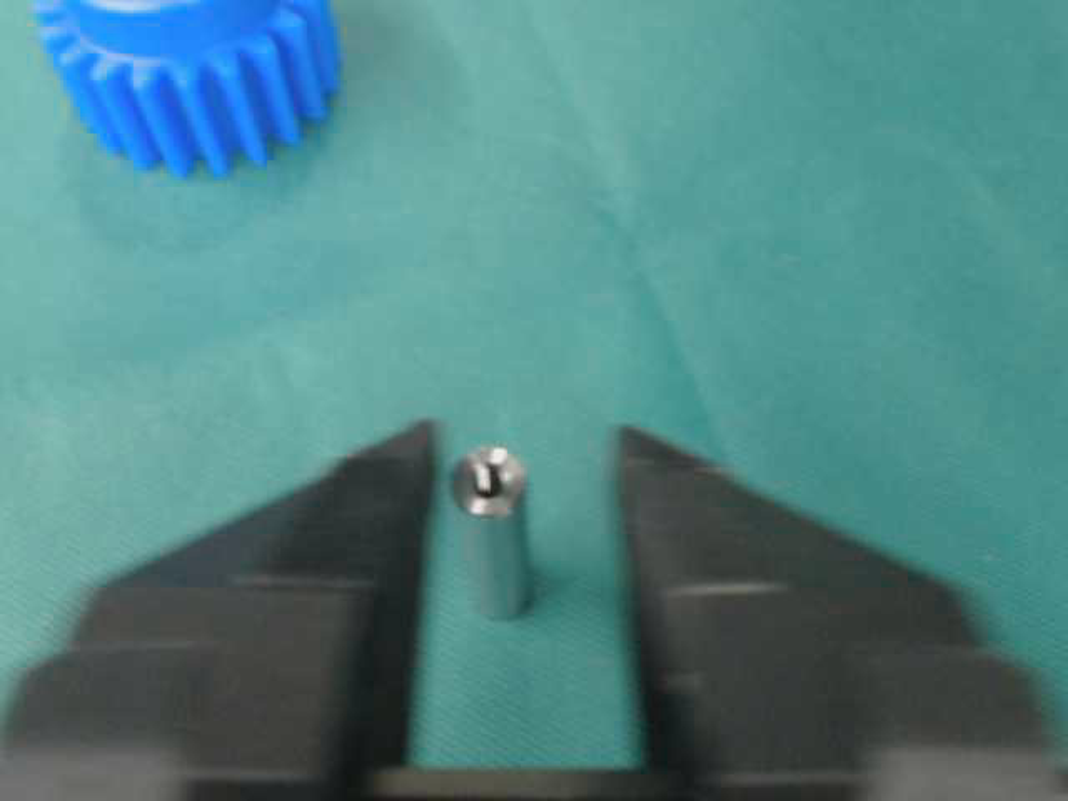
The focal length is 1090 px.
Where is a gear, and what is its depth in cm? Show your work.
Location: (186, 69)
Opposite edges: (65, 88), (337, 88)
Size in pixels = 337 - 65 = 272 px
True size ~ 6.1 cm
Distance from the camera = focal length * true size / size in pixels = 1090 * 6.1 / 272 = 24.4 cm
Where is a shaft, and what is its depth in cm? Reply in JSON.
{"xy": [493, 531], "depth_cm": 16.2}
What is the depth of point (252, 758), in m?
0.078
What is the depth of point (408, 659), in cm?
13.7
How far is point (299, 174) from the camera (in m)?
0.256
